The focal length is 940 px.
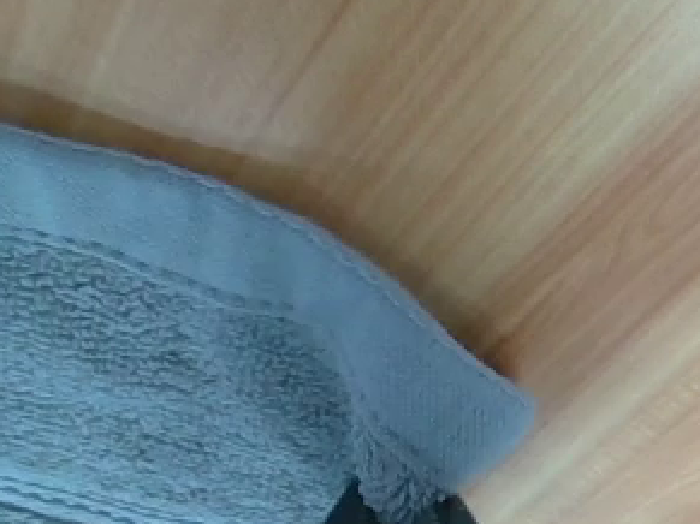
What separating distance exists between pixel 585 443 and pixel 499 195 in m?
0.044

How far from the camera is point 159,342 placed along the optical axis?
13.4 centimetres

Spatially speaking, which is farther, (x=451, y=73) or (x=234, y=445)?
(x=234, y=445)

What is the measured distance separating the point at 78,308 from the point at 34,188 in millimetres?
19

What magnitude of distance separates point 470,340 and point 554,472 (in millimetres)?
29

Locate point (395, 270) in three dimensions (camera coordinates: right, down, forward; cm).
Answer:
(0.6, 0.1, 12.5)

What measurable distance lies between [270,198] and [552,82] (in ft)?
0.123

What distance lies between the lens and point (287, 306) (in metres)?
0.128

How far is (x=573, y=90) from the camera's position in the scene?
110mm

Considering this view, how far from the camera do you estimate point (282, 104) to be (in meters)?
0.114

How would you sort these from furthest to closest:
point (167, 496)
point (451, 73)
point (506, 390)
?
point (167, 496)
point (506, 390)
point (451, 73)

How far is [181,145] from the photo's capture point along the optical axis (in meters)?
0.119

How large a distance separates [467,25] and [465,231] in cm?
2.6

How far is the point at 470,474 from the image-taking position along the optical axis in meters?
0.138

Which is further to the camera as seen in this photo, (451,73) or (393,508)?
(393,508)

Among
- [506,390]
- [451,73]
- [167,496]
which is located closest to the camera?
[451,73]

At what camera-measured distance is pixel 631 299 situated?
0.405 ft

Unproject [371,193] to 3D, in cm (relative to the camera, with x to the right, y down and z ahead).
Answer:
(0.3, -0.8, 11.9)

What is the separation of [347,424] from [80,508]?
0.051m

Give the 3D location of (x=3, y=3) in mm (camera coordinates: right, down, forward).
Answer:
(-39, -29, 111)

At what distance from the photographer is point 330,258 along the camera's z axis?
123mm

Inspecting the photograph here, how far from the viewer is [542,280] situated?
0.123 metres
